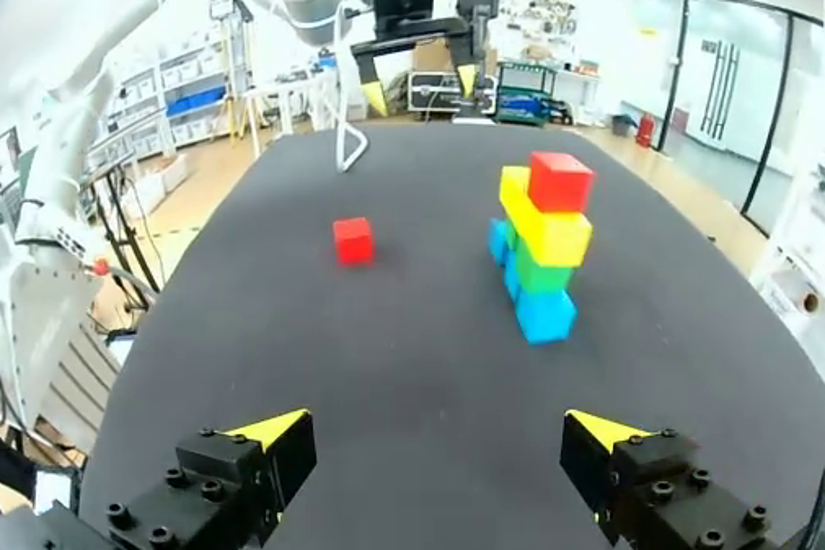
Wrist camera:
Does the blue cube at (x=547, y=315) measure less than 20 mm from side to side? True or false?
False
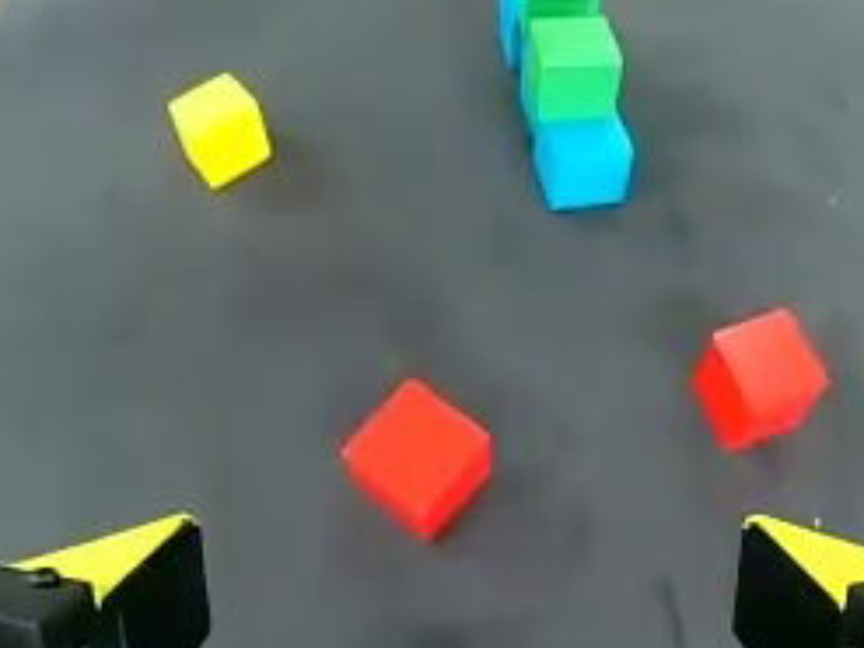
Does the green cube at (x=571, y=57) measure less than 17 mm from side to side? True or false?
False
